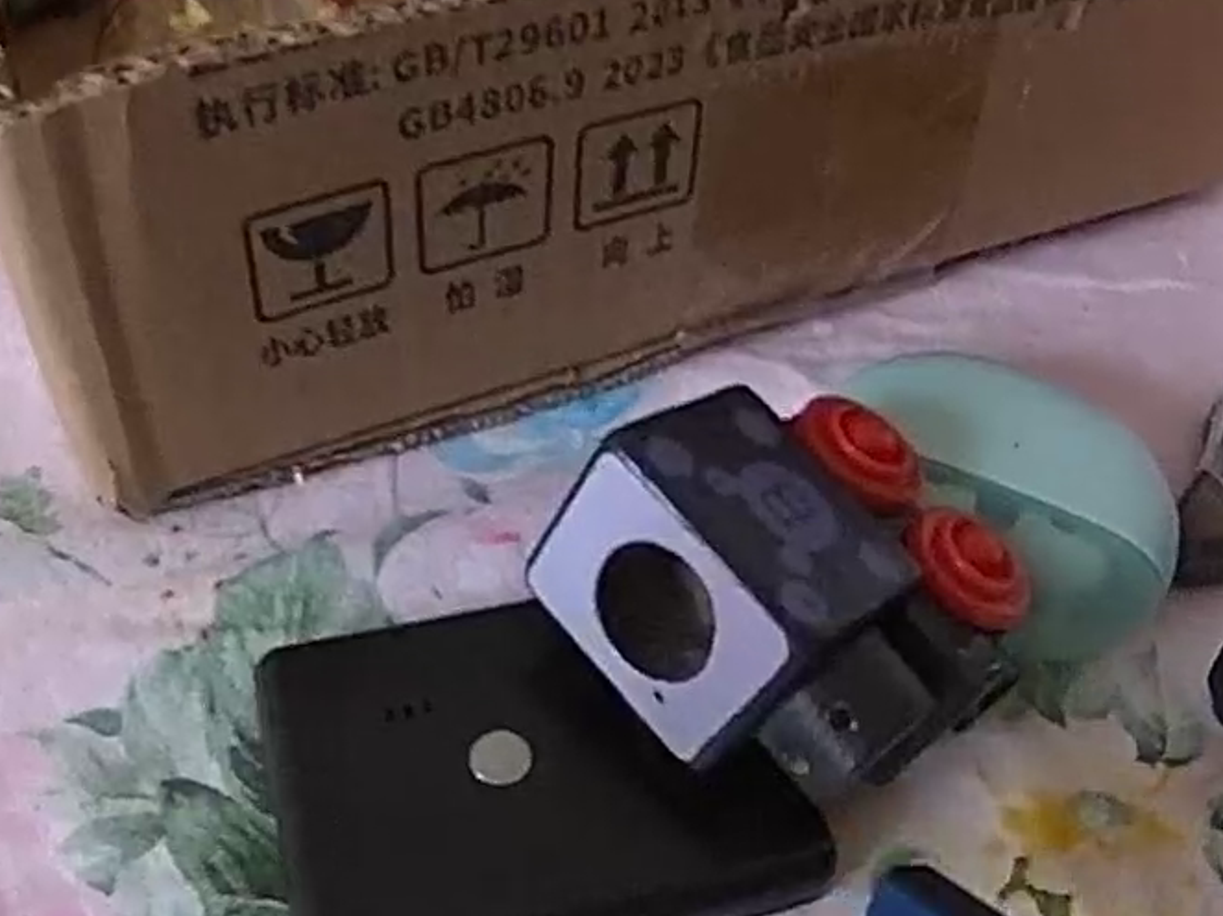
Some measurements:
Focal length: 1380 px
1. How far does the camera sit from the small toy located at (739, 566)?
Somewhere near 150 mm.
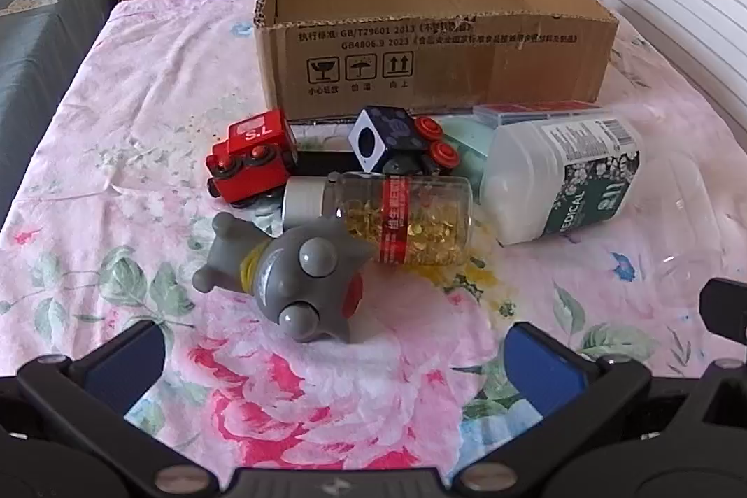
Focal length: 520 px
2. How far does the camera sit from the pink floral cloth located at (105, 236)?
Somewhere near 292 mm.
